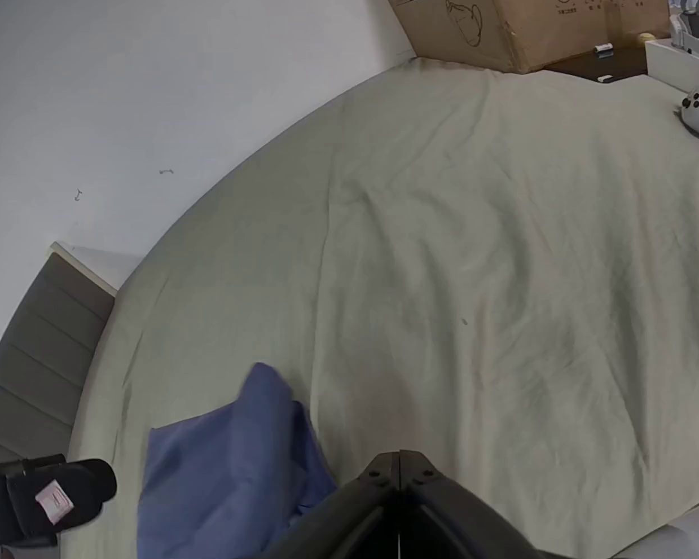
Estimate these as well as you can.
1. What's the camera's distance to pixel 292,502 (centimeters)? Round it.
I'd say 19 cm.
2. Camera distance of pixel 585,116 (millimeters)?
It's about 297 mm away.
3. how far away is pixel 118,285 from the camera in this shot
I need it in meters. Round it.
Approximately 1.20 m.
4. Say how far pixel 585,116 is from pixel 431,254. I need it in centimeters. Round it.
Looks like 29 cm.
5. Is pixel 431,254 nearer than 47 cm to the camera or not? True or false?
True
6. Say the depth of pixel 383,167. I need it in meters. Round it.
Its depth is about 0.44 m.
